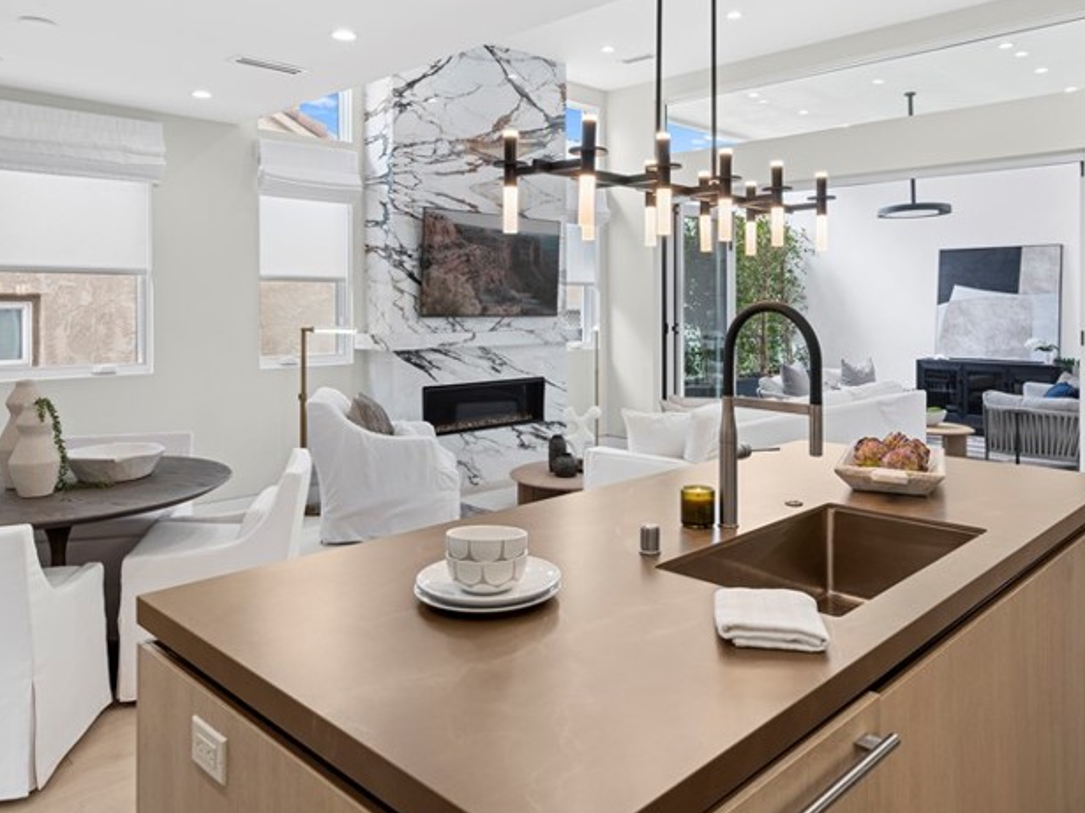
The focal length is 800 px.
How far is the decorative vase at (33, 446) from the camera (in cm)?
290.0
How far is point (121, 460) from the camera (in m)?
3.130
